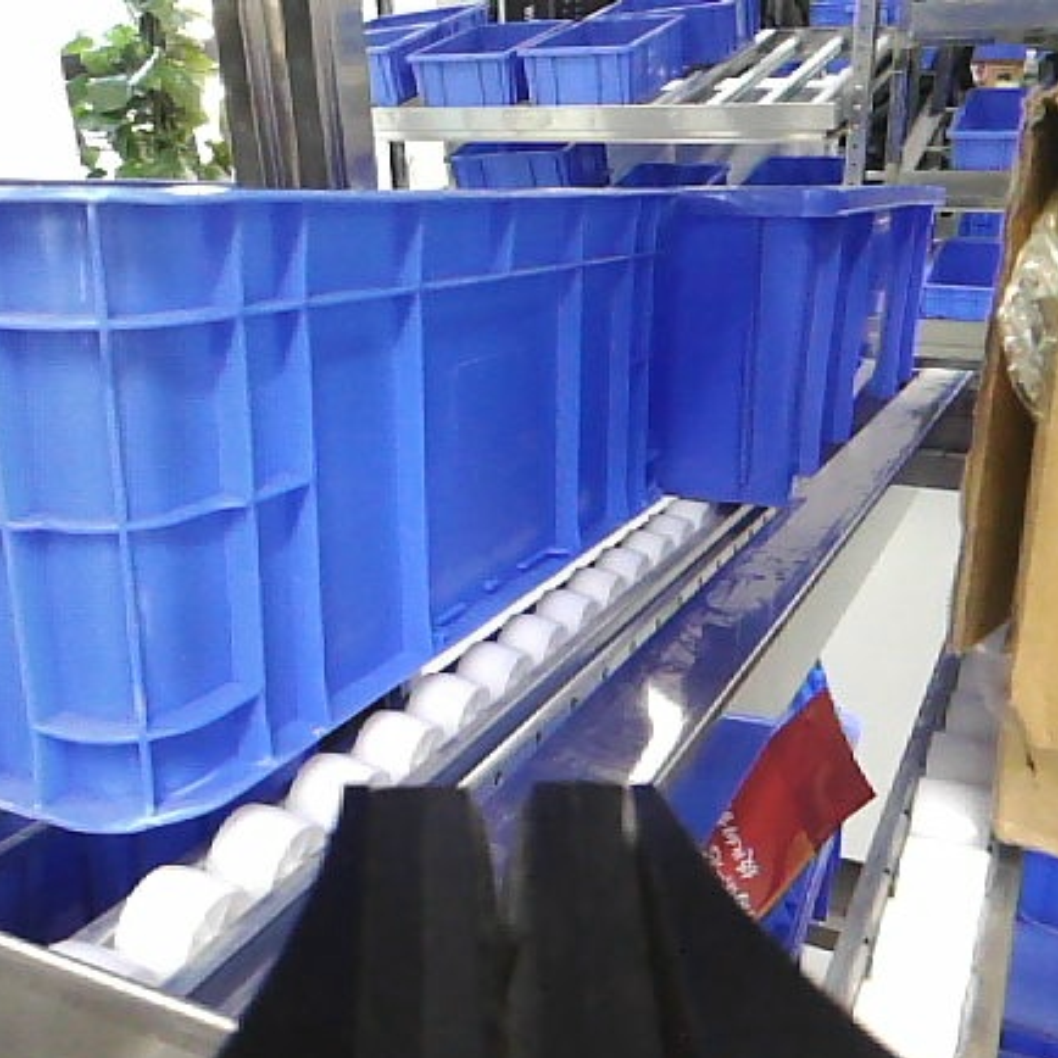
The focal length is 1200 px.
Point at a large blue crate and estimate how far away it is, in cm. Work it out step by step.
Position in the image: (115, 481)
Endpoints: (192, 186), (192, 815)
Apparent span = 815 - 186 = 629 px
Real span ~ 16.1 cm
Depth = focal length * real span / apparent span = 1200 * 16.1 / 629 = 30.7 cm
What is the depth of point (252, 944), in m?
0.309
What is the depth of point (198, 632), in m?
0.322
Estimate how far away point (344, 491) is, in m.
0.372
